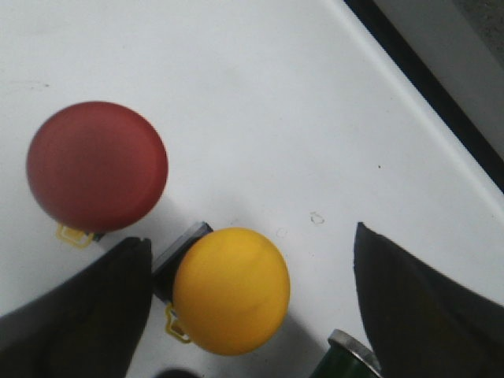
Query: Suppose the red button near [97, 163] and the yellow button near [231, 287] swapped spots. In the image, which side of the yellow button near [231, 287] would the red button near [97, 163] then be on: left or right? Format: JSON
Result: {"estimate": "right"}
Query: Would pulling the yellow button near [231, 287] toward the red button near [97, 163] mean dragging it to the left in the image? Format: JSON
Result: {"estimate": "yes"}
